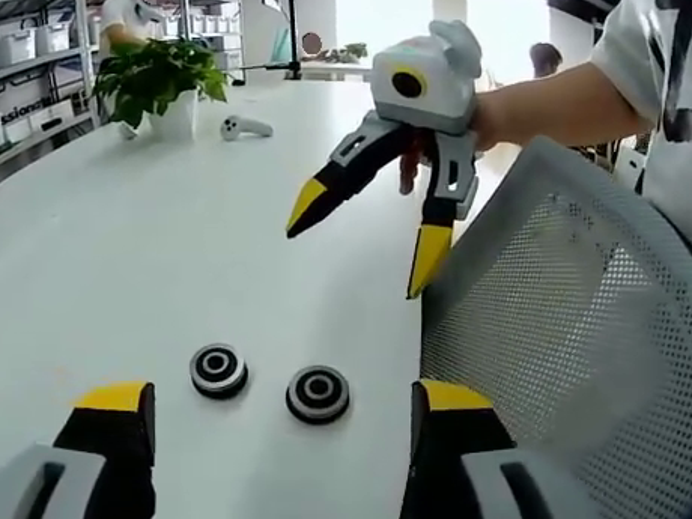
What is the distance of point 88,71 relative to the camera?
4.780 ft

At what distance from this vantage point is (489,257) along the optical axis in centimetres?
27.3

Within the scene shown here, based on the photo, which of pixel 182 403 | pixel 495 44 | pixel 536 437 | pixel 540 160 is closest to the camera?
pixel 536 437

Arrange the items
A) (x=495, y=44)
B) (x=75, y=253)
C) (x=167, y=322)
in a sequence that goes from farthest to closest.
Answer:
(x=495, y=44) → (x=75, y=253) → (x=167, y=322)

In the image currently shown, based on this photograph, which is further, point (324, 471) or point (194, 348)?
point (194, 348)

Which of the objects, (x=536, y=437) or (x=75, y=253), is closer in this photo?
(x=536, y=437)

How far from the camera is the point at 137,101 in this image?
59.2 centimetres

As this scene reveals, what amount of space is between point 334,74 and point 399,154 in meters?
3.459

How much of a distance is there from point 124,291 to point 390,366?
11.03 inches

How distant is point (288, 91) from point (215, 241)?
1225 mm

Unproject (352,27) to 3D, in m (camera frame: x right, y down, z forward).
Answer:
(0.257, -3.695, 4.152)

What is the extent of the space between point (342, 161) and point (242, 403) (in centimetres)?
19.5

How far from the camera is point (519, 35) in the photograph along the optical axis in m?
3.476

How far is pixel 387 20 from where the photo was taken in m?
4.036

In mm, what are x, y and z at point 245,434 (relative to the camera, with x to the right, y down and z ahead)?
(-65, 123, 190)

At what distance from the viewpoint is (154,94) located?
59.3 centimetres

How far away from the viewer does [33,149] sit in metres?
1.524

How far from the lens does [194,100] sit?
70.2 cm

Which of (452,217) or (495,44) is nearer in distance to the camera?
(452,217)

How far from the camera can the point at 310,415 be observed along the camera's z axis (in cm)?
19.6

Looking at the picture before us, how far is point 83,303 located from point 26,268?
0.169 metres

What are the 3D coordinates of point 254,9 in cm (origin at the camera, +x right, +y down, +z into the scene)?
(-132.9, -411.3, 389.8)

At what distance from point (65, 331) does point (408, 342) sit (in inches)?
13.23
